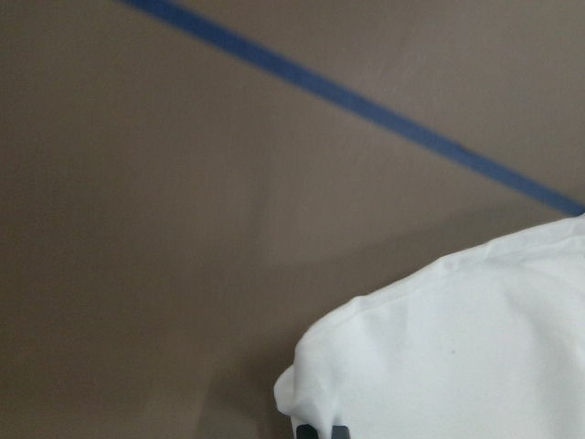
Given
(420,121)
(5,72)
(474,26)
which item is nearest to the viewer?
(5,72)

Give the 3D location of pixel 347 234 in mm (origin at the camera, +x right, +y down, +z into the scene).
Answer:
(27, 6, 208)

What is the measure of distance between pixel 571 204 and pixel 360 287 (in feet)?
0.511

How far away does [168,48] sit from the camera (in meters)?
0.196

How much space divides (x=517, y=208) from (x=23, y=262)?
252 mm

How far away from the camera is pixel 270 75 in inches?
8.24

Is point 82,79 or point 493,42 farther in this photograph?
point 493,42

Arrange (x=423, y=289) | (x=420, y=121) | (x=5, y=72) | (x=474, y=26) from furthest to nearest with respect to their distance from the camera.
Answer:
(x=474, y=26) → (x=420, y=121) → (x=423, y=289) → (x=5, y=72)

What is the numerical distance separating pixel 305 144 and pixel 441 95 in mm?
91

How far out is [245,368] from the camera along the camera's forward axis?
185 millimetres

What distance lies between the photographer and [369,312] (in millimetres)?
195

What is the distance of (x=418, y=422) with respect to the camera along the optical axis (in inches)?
7.85

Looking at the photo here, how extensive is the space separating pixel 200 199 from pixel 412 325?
0.381 feet

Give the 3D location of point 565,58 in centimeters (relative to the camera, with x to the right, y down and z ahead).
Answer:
(18.3, -11.0, 28.4)

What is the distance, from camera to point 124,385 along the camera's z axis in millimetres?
170

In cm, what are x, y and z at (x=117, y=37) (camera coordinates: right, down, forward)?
(-7.9, -8.2, 19.0)

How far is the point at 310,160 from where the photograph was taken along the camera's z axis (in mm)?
208

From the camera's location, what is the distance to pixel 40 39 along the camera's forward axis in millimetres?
179

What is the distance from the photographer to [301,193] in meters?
0.203

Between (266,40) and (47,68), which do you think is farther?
(266,40)

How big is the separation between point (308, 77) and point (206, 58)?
5.1 centimetres

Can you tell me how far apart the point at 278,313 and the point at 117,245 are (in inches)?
2.96

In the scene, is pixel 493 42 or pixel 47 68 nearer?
pixel 47 68
